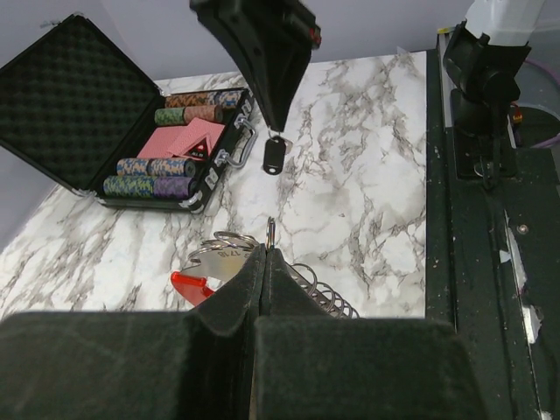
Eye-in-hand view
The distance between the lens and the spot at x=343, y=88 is 25.9 in.
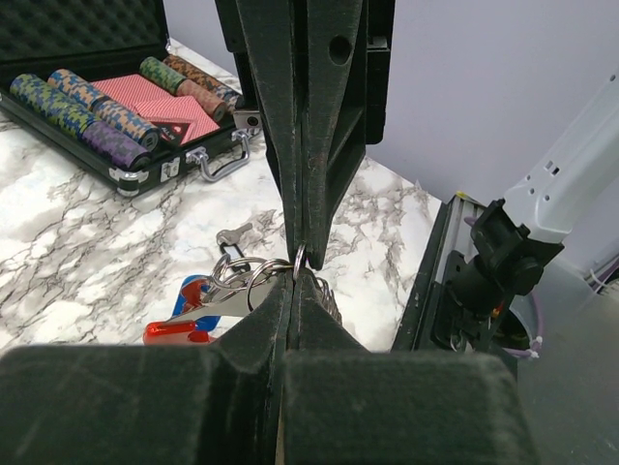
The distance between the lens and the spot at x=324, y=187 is 5.7 in.
